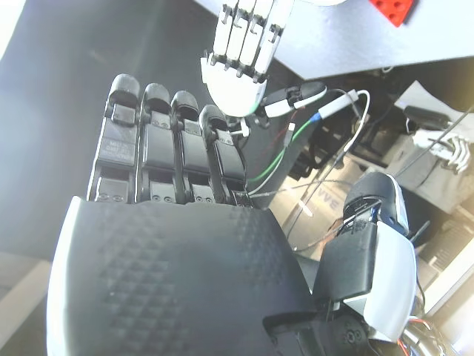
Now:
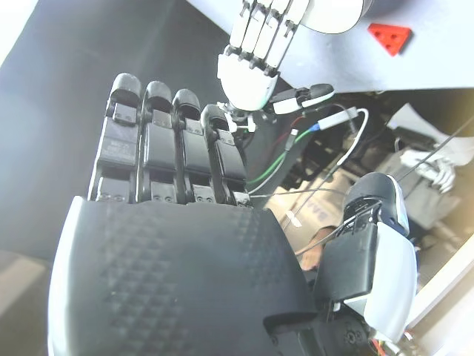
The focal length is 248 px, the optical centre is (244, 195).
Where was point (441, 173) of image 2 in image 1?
[456, 152]
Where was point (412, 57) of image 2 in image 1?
[419, 26]
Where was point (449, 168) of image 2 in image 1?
[464, 146]
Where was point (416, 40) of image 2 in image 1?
[422, 5]
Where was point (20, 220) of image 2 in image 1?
[32, 226]
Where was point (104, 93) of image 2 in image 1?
[103, 94]
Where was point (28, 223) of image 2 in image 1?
[41, 228]
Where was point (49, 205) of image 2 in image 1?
[59, 209]
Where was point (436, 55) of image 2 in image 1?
[446, 20]
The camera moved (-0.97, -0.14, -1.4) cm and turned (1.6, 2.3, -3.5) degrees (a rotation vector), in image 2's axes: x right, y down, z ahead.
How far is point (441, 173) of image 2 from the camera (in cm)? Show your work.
Match in image 1: (456, 152)
Lens distortion: too large to triangulate
Estimated depth: about 97.7 cm
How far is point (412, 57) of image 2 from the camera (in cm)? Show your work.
Match in image 1: (419, 26)
Lens distortion: too large to triangulate
Estimated depth: about 29.8 cm
